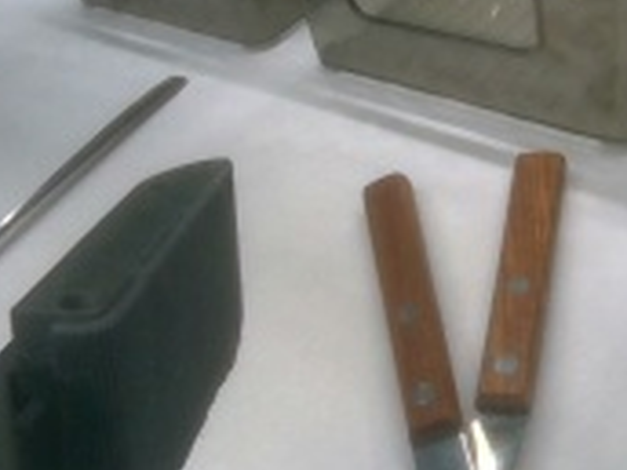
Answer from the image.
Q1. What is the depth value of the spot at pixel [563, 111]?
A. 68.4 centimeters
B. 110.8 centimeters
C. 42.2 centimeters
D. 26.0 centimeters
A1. D. 26.0 centimeters

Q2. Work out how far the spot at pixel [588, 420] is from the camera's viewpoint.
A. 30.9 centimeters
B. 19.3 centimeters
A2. B. 19.3 centimeters

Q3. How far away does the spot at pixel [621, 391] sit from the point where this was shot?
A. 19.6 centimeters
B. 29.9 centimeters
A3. A. 19.6 centimeters

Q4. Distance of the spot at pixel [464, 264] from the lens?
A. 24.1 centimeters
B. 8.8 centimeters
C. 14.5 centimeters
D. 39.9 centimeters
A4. A. 24.1 centimeters

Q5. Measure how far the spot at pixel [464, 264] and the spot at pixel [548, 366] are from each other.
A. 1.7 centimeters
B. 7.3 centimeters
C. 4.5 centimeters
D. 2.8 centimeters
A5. C. 4.5 centimeters

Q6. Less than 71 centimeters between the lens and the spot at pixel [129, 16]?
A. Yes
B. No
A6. A. Yes

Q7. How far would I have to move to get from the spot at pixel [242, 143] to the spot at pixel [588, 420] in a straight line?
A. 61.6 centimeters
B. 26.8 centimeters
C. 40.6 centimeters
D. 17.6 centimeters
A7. D. 17.6 centimeters

